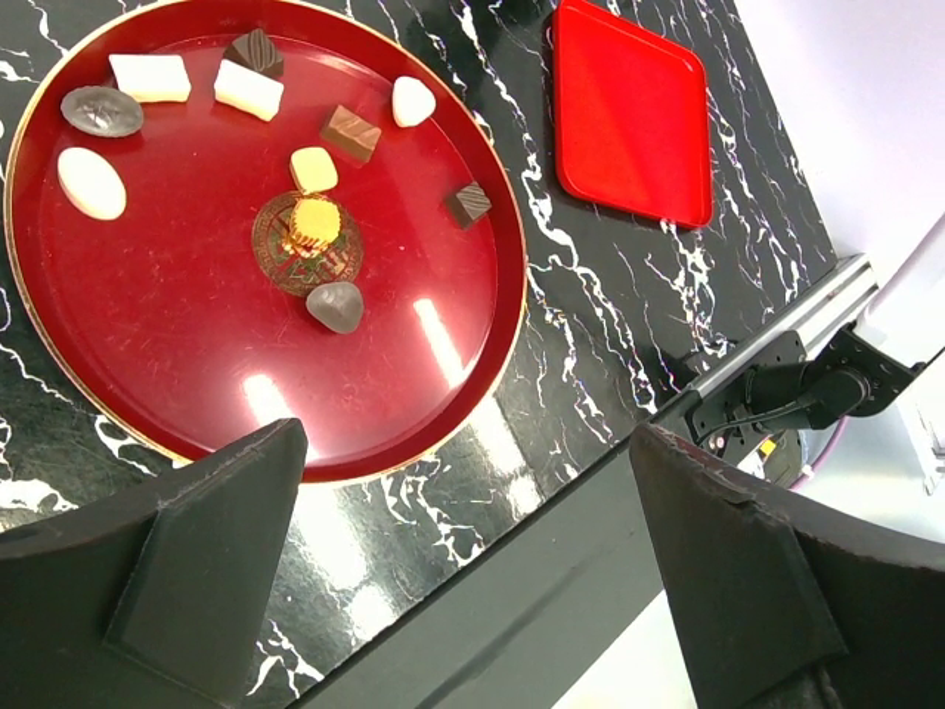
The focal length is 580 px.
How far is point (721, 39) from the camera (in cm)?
62.9
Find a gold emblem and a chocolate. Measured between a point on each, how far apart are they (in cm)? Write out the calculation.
Gold emblem: at (282, 256), depth ≈ 35.5 cm
Chocolate: at (352, 133), depth ≈ 37.4 cm
Gap across the image ≈ 9.2 cm
Depth gap = 37.4 − 35.5 = 1.9 cm
Straight-line distance = √(gap across the image² + depth gap²) = √(9.2² + 1.9²) = 9.4 cm
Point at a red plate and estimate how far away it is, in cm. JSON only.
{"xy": [179, 340], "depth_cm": 32.2}
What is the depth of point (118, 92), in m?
0.303
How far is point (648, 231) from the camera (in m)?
0.530
